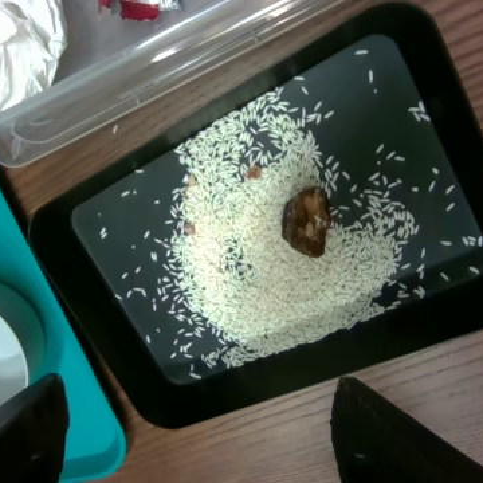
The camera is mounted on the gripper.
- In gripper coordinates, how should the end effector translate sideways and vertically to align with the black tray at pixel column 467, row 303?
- right 16.8 cm, down 7.8 cm
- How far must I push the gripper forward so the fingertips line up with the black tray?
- 15.9 cm
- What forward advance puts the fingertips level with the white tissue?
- 20.7 cm
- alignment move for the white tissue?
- left 10.5 cm, up 8.0 cm
